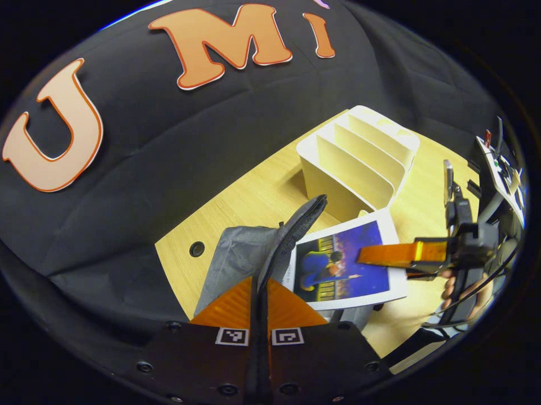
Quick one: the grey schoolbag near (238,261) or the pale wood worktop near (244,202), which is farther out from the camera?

the pale wood worktop

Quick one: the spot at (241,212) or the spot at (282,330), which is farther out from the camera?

the spot at (241,212)

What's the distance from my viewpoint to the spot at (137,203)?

0.418 m

